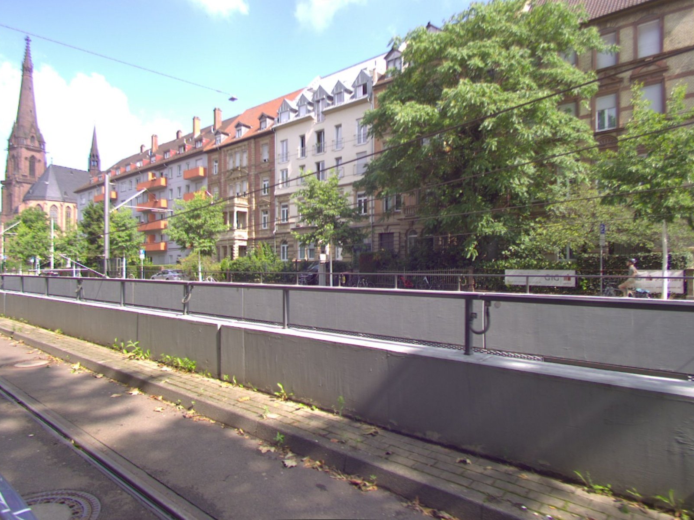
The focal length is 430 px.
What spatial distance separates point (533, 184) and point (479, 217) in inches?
150

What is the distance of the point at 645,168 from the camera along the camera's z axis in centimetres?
1578

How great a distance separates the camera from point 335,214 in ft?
83.6

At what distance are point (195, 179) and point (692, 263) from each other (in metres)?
48.7

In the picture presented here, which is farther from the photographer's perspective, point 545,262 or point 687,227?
point 545,262

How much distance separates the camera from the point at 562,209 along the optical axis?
2215 centimetres

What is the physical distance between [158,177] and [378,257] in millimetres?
43557

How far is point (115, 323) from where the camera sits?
6.79m

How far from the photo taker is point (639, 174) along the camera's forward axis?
16.8 meters

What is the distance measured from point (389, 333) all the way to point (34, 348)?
873 cm

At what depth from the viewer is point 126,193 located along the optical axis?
6664 cm

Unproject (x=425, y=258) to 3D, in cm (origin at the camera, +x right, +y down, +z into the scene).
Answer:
(489, -11, 2711)

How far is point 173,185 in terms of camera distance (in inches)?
2260

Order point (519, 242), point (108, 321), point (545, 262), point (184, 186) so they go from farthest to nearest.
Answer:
point (184, 186) > point (545, 262) > point (519, 242) > point (108, 321)

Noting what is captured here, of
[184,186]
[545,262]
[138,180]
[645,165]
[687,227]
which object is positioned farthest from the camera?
[138,180]

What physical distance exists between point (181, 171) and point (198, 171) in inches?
223

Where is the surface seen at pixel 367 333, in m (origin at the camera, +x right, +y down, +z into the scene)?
(0.63, 2.21, 13.40)

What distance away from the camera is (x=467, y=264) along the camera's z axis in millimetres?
25871

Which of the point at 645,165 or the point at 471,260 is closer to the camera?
the point at 645,165

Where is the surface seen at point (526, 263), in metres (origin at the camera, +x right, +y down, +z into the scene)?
(9.52, 0.16, 23.38)

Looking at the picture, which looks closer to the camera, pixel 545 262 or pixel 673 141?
pixel 673 141

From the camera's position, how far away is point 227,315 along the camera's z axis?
708 inches

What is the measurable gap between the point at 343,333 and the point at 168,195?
170ft
